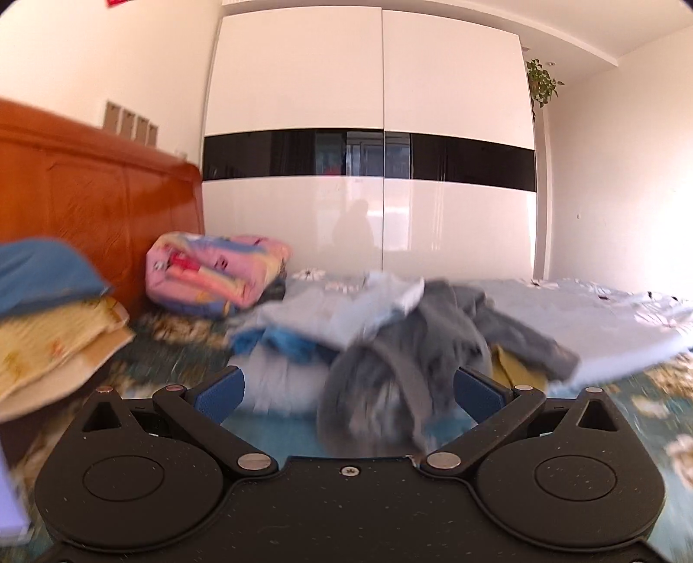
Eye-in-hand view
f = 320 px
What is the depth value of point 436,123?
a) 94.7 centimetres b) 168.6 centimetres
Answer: b) 168.6 centimetres
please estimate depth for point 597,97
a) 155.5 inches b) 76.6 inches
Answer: b) 76.6 inches
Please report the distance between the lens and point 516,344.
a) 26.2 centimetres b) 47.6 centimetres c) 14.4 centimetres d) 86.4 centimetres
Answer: b) 47.6 centimetres
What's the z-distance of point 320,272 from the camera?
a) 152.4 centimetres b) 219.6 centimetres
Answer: a) 152.4 centimetres
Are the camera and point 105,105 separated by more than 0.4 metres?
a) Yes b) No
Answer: a) Yes
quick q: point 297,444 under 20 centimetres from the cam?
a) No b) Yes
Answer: a) No
